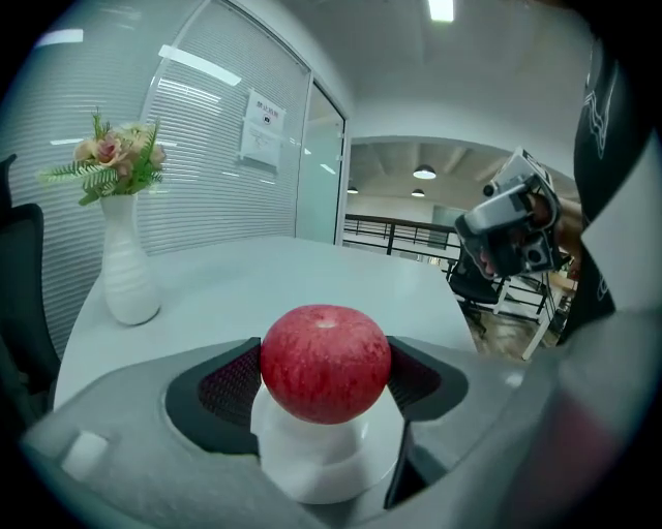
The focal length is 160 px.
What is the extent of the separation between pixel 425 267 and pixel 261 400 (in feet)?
2.293

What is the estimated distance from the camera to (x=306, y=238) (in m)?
1.554

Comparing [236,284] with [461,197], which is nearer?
[236,284]

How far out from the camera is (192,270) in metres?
0.382

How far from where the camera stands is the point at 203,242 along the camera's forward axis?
2.202 feet

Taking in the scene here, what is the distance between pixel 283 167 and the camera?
1.051 m

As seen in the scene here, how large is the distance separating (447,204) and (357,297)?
6086 millimetres

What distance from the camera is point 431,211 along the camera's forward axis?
4.714 meters

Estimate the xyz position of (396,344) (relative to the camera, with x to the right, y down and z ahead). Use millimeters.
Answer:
(32, 40, 68)

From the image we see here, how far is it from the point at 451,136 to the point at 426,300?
2343 millimetres

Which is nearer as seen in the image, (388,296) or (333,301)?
(333,301)

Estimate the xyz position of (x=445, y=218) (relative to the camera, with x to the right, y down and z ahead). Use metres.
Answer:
(4.051, -1.566, 4.672)

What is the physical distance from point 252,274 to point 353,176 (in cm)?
596.8

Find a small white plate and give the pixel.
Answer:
(309,461)

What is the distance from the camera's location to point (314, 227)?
1697 millimetres

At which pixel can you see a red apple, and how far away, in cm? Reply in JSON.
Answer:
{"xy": [326, 361], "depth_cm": 5.5}

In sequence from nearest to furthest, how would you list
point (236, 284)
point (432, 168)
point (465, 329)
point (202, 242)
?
point (465, 329) < point (236, 284) < point (202, 242) < point (432, 168)

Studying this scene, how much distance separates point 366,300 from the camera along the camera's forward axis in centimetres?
31.9

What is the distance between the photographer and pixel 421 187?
4.621 metres
